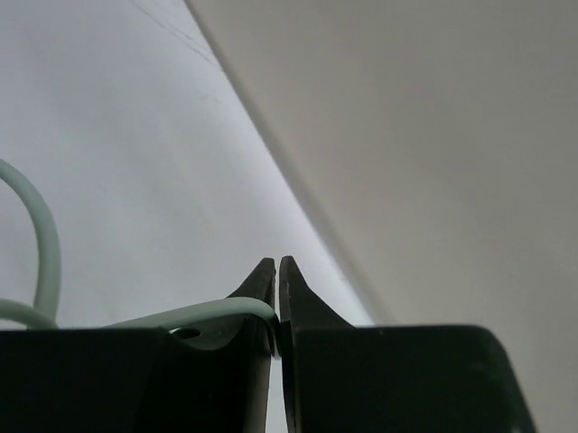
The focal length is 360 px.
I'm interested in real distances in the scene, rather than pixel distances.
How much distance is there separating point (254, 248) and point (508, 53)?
0.388 metres

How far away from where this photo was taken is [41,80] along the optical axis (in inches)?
18.45

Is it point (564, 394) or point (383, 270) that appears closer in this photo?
point (564, 394)

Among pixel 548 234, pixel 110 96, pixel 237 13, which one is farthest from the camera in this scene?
pixel 237 13

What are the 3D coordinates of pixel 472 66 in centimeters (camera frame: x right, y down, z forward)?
(18.8, -15.9, 36.6)

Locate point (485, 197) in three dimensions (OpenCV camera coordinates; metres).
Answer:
(0.224, -0.026, 0.408)

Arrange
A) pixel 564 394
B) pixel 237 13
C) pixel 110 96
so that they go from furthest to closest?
1. pixel 237 13
2. pixel 110 96
3. pixel 564 394

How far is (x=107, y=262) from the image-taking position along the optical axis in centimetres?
43.0

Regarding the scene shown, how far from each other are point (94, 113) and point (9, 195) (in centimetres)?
15.5

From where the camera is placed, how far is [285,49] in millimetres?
528

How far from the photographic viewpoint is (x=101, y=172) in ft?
1.525

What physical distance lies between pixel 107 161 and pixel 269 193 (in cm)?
24.1

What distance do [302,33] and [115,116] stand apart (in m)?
0.289

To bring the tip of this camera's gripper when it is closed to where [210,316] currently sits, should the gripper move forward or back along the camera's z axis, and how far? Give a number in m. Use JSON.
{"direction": "back", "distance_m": 0.063}

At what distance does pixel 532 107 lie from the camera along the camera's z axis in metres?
0.344

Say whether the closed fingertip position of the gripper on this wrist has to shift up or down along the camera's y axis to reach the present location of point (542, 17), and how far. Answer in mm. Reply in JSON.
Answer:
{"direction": "up", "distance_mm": 198}

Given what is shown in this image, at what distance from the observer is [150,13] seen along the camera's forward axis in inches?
23.56

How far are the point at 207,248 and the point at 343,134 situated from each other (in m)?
0.253

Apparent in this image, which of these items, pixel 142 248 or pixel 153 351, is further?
pixel 142 248

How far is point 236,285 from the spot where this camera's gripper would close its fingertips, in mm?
366

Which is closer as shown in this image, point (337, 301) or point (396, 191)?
point (396, 191)

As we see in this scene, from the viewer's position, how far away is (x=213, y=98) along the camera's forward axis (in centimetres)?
60.1

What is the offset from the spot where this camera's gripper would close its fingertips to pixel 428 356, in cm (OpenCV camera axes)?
(1.8, -0.7, -11.7)

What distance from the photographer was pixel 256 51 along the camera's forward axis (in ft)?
1.876

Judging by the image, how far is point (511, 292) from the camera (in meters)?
0.428

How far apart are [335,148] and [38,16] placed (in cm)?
46.2

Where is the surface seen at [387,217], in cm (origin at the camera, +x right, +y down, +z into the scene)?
(14.0, -0.2, 51.6)
